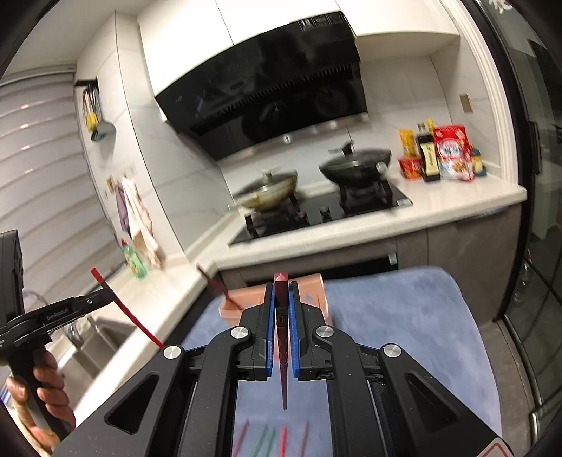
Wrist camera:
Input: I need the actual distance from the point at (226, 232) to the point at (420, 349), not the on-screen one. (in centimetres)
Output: Estimated: 100 cm.
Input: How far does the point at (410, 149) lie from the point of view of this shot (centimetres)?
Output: Depth: 94 cm.
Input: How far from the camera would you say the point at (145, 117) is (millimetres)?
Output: It's 718 mm away.
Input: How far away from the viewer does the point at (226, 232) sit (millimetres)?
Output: The camera is 1107 mm from the point at (226, 232).
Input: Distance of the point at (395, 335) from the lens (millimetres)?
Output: About 343 mm from the camera.
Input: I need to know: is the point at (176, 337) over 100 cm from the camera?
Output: Nope
